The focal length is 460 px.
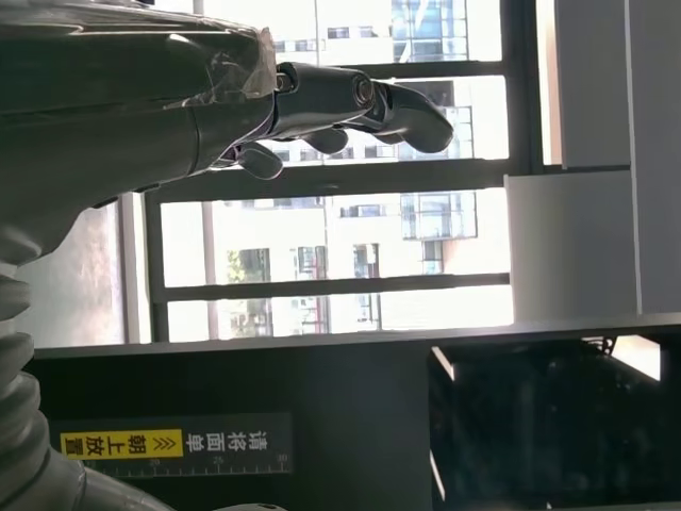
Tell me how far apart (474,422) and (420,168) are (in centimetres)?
174.8

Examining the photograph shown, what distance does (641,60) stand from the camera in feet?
5.766

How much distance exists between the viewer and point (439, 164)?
196.5 centimetres

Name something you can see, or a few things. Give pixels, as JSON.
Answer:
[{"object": "window panes", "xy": [338, 257]}]

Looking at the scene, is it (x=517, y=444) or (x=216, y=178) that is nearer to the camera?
(x=517, y=444)

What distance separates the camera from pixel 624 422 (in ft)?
1.017

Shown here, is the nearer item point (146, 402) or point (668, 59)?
point (146, 402)

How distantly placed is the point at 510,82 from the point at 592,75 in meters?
0.310

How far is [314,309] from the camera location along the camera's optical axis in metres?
2.001

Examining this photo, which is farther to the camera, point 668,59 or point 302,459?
point 668,59

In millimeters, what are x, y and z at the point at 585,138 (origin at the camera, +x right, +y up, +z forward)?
(990, 471, 1856)

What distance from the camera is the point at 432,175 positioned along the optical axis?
1966 millimetres

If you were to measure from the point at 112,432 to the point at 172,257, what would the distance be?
180.4 cm

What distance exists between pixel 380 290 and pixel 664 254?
1.105 m

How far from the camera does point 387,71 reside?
6.471 ft

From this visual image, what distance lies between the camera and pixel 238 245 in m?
2.028

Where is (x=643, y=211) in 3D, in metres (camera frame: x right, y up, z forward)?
(1.163, 0.170, 1.762)

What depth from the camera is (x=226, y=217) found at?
203.2cm
